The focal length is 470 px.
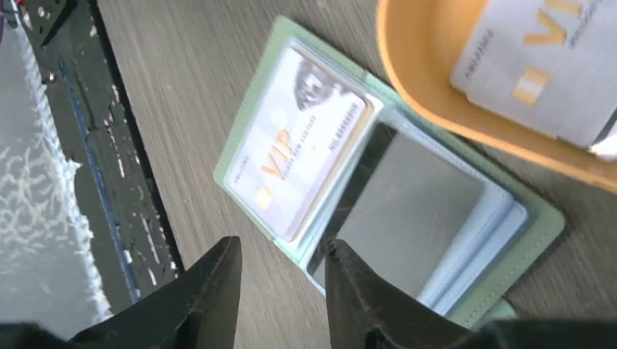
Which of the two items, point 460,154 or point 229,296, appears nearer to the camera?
point 229,296

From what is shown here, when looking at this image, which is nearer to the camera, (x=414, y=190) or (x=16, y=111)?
(x=414, y=190)

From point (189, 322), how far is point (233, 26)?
8.64 inches

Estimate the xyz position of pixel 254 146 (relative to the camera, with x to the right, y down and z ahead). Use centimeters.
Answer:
(-2.9, -1.5, 25.1)

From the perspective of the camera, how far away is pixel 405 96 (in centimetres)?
15.9

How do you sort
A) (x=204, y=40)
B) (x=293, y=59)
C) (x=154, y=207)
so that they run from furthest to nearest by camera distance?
1. (x=154, y=207)
2. (x=204, y=40)
3. (x=293, y=59)

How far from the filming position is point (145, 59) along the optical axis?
0.33m

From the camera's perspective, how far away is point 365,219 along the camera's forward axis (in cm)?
21.0

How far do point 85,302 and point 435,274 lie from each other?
1.113 feet

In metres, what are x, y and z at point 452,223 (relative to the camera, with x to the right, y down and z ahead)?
(0.056, 0.019, 0.185)

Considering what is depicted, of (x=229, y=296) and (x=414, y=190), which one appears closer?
(x=229, y=296)

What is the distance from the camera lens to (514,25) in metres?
0.17

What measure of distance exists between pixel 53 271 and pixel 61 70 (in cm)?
19.4

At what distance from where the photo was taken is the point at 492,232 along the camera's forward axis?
0.18m

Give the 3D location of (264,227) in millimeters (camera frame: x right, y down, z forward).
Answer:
(-24, 29, 254)

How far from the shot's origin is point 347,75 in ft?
0.71

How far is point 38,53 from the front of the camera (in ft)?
1.40

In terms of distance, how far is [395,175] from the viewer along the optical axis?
0.652 ft

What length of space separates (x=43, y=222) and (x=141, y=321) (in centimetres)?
43.6

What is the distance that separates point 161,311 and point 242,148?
0.18 metres

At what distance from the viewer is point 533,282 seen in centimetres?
17.9

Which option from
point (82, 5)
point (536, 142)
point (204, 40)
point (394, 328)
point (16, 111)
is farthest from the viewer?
point (16, 111)

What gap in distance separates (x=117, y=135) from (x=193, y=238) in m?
0.11
